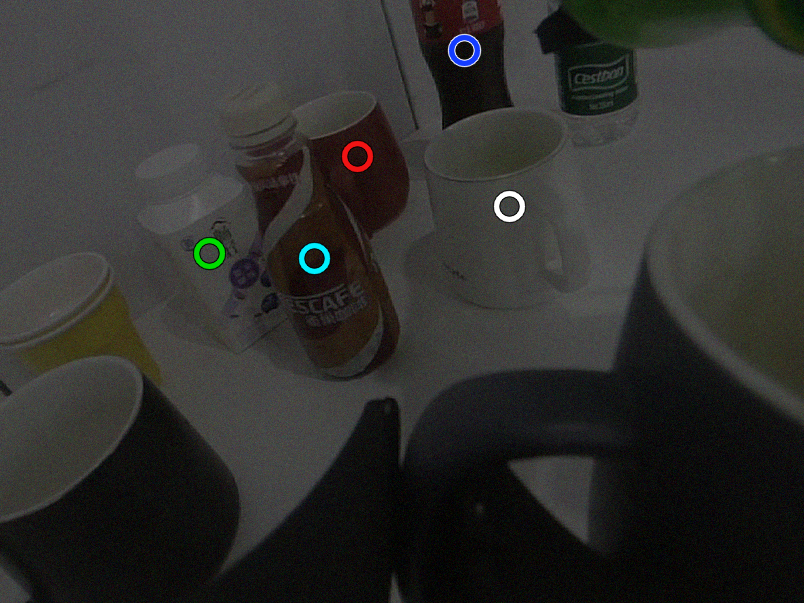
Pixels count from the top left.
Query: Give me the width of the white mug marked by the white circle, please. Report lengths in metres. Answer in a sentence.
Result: The width across the white mug marked by the white circle works out to 0.085 meters.
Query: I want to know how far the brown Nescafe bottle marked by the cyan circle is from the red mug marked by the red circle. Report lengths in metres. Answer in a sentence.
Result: As the crow flies, the brown Nescafe bottle marked by the cyan circle to the red mug marked by the red circle is 0.154 meters.
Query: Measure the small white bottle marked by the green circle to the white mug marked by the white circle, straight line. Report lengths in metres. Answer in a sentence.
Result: distance from the small white bottle marked by the green circle to the white mug marked by the white circle is roughly 0.176 meters
